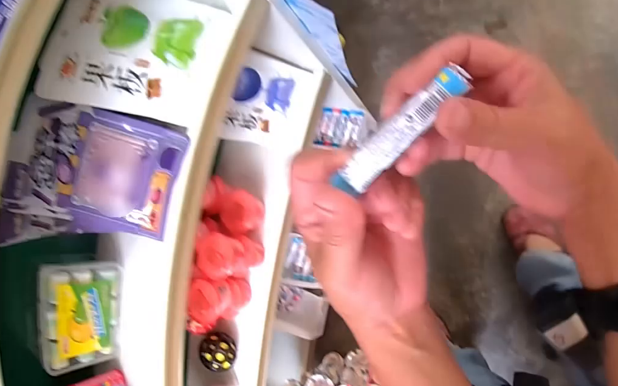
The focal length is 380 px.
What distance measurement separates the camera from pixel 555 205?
0.177 metres

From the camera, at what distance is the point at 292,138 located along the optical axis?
55.7cm

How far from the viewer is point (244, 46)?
36.9cm

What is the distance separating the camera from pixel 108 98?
1.045ft

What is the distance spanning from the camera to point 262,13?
37.3cm

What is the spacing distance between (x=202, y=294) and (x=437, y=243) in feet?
1.591

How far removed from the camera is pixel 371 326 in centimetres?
22.7

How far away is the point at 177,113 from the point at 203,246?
7.73 inches

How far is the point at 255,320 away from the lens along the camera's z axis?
540 millimetres

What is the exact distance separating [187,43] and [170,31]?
0.023 m

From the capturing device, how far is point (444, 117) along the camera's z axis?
0.492 feet

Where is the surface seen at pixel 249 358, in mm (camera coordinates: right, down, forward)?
(-101, 246, 535)

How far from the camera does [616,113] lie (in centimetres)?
62.0

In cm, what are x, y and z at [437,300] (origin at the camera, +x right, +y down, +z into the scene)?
(26.1, 21.9, 71.3)

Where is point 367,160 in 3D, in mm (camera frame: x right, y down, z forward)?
(27, -15, 174)
